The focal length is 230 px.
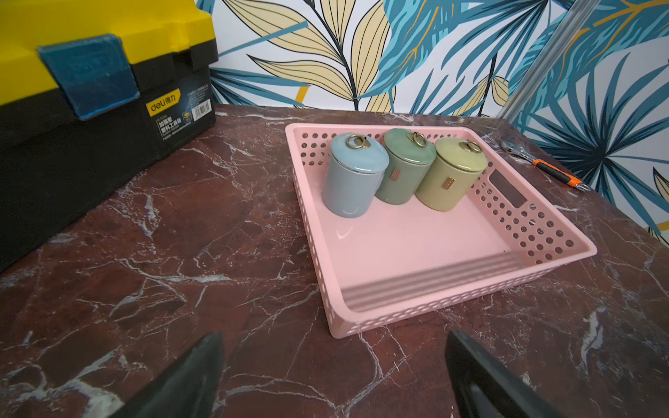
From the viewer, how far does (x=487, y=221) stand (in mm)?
400

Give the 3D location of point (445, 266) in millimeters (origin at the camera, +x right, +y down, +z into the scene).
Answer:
(154, 76, 324)

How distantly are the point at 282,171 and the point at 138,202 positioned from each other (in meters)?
0.193

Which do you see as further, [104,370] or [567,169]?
[567,169]

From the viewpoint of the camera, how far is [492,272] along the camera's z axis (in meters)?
0.334

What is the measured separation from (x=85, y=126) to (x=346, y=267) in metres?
0.311

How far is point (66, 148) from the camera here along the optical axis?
228 mm

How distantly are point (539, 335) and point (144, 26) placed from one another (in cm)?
56.7

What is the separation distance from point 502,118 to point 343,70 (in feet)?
1.799

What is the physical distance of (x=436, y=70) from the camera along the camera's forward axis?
0.610m

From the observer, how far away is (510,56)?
64.5 centimetres

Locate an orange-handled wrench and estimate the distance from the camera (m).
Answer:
[543, 165], 0.564 m

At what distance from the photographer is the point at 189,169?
13.70 inches

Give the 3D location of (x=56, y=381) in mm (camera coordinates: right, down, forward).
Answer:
(-217, 127, 183)

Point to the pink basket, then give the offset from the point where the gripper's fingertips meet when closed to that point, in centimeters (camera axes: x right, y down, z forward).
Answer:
[416,250], offset (11.6, 0.6, 23.7)

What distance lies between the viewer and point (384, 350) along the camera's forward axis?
0.797ft

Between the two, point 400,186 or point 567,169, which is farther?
point 567,169

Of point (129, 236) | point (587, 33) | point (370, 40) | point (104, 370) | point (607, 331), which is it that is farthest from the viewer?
point (587, 33)

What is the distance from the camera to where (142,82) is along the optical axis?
0.266 meters
